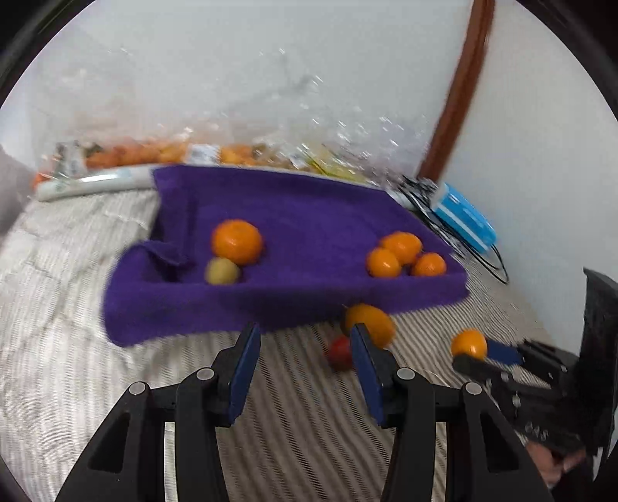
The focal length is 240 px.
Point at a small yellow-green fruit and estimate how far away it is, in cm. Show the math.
Position in the image: (222, 271)
Edges: (205, 269), (239, 275)
Size in the image = √((239 - 205)² + (275 - 269)²) = 35 px
Real size ≈ 2.5 cm
Depth = focal length · real size / size in the image = 240 · 2.5 / 35 = 17.1 cm
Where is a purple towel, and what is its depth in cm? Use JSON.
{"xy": [309, 228], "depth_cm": 27.6}
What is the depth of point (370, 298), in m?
0.188
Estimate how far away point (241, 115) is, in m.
0.328
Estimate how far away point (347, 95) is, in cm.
41.6
